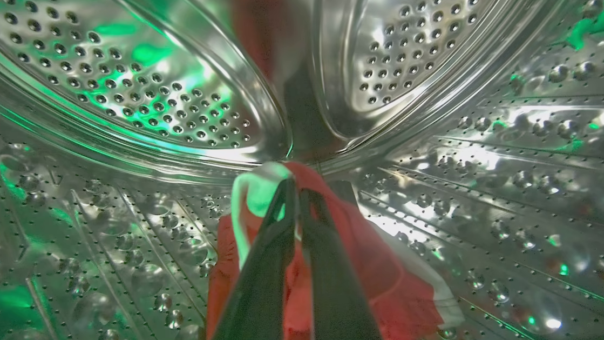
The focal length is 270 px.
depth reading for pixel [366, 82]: 29 cm.
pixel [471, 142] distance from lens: 27 cm.
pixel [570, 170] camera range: 20 cm.
